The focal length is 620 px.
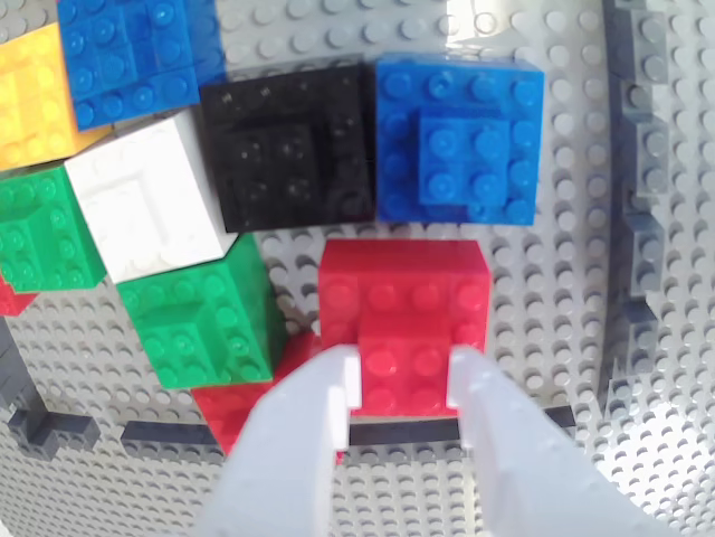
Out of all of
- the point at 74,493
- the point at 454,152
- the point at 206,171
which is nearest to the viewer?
the point at 454,152

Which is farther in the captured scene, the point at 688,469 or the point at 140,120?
the point at 688,469

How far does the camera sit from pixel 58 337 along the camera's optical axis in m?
0.171

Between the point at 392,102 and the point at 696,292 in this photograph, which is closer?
the point at 392,102

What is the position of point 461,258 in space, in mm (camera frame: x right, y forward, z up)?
(14, 124, -3)

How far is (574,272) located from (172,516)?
181 millimetres

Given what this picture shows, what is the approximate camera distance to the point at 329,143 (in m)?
0.118

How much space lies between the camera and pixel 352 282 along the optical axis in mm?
117

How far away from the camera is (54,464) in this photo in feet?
0.684

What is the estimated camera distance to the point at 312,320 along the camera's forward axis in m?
0.160

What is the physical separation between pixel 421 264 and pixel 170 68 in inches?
2.54

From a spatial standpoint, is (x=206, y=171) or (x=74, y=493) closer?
(x=206, y=171)

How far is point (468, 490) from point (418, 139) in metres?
0.127

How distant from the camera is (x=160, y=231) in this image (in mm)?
125

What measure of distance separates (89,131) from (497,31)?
0.315 ft

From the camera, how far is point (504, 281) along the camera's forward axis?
152 millimetres

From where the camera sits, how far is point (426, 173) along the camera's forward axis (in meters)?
0.109

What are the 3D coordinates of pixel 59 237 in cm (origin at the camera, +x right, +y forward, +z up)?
(-8.1, 12.9, 0.2)

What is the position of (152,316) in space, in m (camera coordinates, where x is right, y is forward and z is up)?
(-0.056, 0.132, -0.016)

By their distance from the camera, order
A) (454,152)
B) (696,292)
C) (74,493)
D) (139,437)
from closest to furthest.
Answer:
(454,152), (696,292), (139,437), (74,493)

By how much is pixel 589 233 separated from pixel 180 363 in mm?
104

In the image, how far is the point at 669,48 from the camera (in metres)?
0.124

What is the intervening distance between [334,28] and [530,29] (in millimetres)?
43
